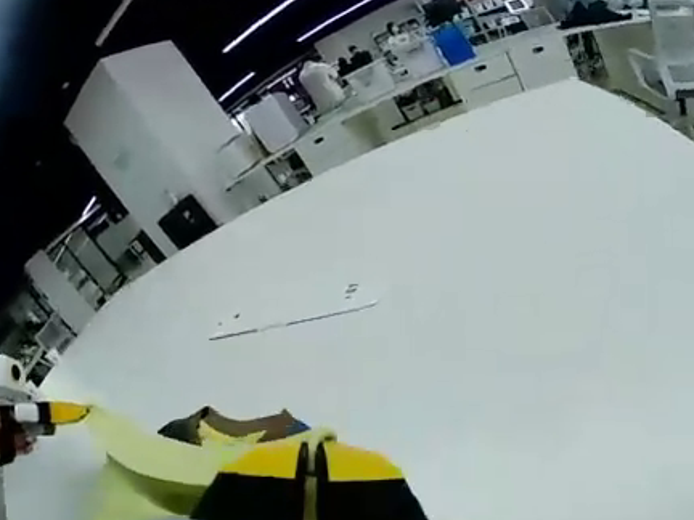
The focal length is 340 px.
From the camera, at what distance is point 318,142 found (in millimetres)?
2171

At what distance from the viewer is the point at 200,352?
1.477 ft

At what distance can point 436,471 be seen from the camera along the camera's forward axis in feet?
0.547

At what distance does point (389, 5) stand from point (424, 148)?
6058 mm

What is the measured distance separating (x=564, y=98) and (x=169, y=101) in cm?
303.9

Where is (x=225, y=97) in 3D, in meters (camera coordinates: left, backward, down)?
(2.031, -5.178, -2.907)

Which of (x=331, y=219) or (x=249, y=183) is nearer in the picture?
(x=331, y=219)

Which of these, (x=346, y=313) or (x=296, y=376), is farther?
(x=346, y=313)

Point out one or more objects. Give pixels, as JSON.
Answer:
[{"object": "garment", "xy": [145, 471]}]

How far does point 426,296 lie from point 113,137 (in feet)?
10.602

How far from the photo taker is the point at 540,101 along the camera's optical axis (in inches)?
22.10

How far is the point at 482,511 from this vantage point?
13.2 cm

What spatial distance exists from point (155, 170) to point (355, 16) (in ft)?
15.947

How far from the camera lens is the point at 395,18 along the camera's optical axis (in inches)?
195.80

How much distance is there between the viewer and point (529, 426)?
159 mm

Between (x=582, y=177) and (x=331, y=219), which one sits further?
(x=331, y=219)

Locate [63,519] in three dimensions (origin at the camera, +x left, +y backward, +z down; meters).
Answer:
(0.387, -0.237, 0.365)

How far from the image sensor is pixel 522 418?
0.165 m
